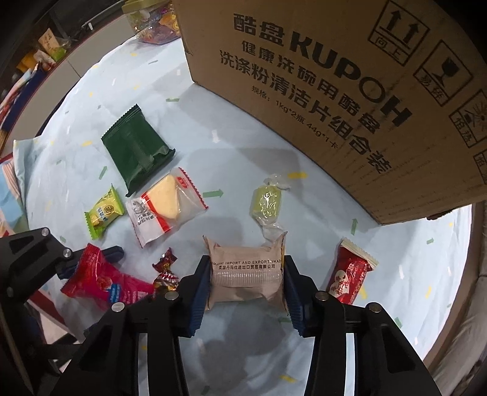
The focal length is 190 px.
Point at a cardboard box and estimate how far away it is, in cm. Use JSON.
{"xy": [377, 90], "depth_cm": 5.3}
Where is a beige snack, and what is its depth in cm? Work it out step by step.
Pixel: (242, 273)
Endpoints: (211, 270), (282, 271)
Span in the image = √((282 − 211)² + (271 − 270)²) = 71 px
Physical span ≈ 4.0 cm
Depth = focal length × physical span ÷ span in the image = 190 × 4.0 ÷ 71 = 10.7 cm
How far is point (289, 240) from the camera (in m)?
0.131
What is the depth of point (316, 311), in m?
0.069
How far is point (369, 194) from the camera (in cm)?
11.6
